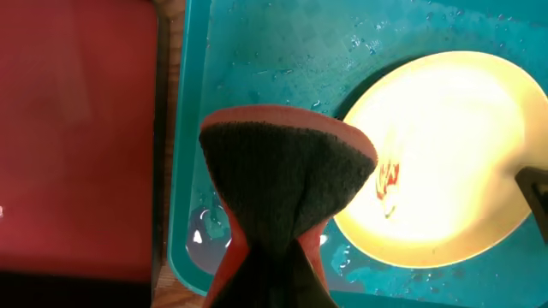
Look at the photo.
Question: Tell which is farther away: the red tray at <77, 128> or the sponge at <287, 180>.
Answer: Farther: the red tray

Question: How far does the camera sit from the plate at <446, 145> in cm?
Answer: 23.8 cm.

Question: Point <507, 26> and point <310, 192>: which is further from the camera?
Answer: Point <507, 26> is further.

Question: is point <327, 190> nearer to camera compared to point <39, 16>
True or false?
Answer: True.

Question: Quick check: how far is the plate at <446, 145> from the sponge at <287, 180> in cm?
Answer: They're about 21.3 cm apart.

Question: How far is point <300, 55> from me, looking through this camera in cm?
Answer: Point <300, 55> sits about 21.6 cm away.

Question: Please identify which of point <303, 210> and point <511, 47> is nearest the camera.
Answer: Point <303, 210> is nearer the lens.

